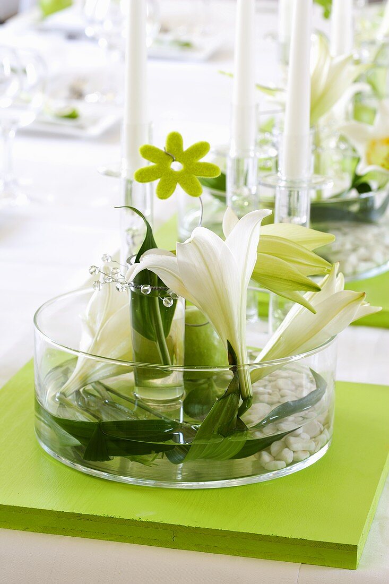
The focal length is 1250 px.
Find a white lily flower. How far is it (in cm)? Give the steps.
Position in the image: (215, 279)
Endpoints: (197, 228), (250, 396)
Size in the image = √((250 − 197)² + (396 − 228)²) = 176 px
Physical size ≈ 13.9 cm
Depth = focal length × physical size / size in the image = 1250 × 13.9 / 176 = 98.7 cm
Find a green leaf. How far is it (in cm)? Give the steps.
Position in the image: (150, 303)
Endpoints: (137, 209), (162, 363)
Size in the image = √((162 − 137)² + (363 − 209)²) = 156 px
Physical size ≈ 12.9 cm
Depth = focal length × physical size / size in the image = 1250 × 12.9 / 156 = 103.4 cm
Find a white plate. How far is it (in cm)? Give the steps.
Position in the image: (80, 125)
Endpoints: (23, 128), (121, 117)
Size in the image = √((121 − 23)² + (128 − 117)²) = 99 px
Physical size ≈ 17.5 cm
Depth = focal length × physical size / size in the image = 1250 × 17.5 / 99 = 221.0 cm
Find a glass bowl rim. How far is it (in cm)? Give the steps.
Position in the image: (157, 366)
Endpoints: (35, 328), (330, 344)
Size in the image = √((330 − 35)² + (344 − 328)²) = 295 px
Physical size ≈ 24.1 cm
Depth = focal length × physical size / size in the image = 1250 × 24.1 / 295 = 102.1 cm
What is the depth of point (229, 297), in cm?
99.0
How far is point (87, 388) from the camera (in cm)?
108.3
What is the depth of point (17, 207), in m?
1.84
